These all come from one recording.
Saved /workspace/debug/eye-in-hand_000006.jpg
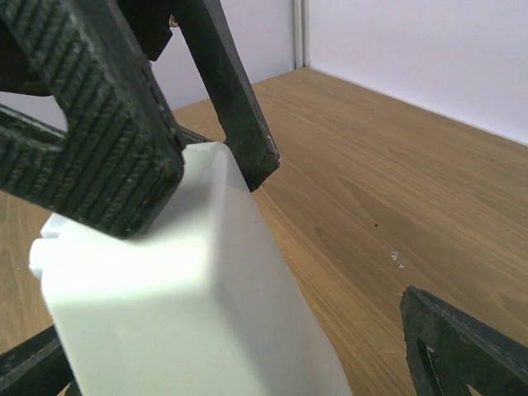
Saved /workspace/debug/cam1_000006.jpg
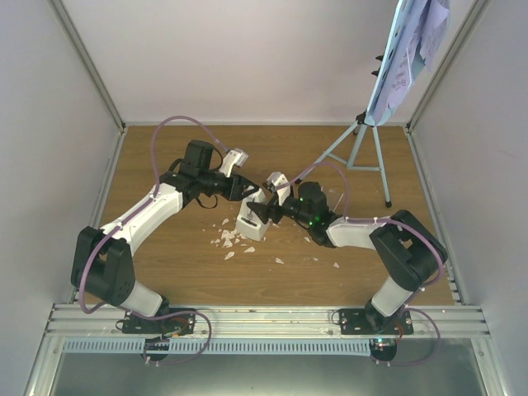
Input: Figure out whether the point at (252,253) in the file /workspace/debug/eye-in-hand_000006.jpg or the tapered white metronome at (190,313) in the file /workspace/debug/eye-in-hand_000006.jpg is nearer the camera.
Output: the tapered white metronome at (190,313) in the file /workspace/debug/eye-in-hand_000006.jpg
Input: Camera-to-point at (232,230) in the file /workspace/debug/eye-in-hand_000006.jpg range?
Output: 6.1 cm
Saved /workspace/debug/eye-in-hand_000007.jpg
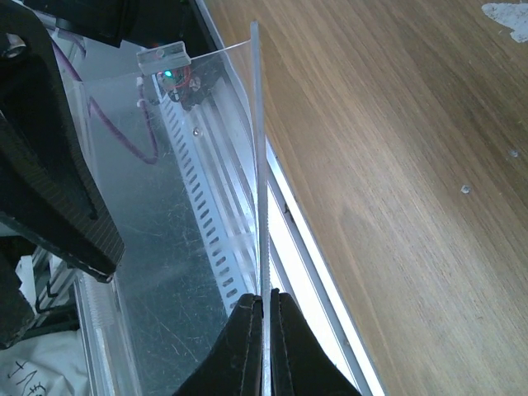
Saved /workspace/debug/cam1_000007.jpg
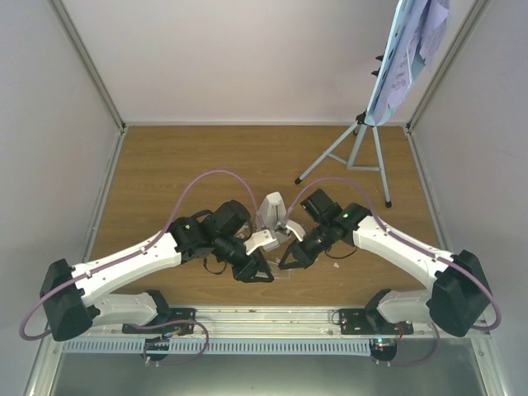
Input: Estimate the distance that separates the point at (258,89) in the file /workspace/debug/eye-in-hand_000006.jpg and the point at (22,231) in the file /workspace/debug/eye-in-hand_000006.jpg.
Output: 44.0 cm
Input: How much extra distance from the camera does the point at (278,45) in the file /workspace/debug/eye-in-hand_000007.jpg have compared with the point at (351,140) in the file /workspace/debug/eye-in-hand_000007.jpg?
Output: 4.8 cm
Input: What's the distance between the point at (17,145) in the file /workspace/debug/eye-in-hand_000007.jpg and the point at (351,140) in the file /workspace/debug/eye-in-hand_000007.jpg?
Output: 19.7 cm
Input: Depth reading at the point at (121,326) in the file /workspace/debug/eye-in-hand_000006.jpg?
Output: 4.8 cm
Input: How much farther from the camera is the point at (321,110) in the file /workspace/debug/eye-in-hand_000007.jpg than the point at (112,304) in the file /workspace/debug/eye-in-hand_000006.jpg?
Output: 19.8 cm
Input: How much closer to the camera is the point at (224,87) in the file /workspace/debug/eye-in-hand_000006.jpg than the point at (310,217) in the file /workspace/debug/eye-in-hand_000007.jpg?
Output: 16.7 cm
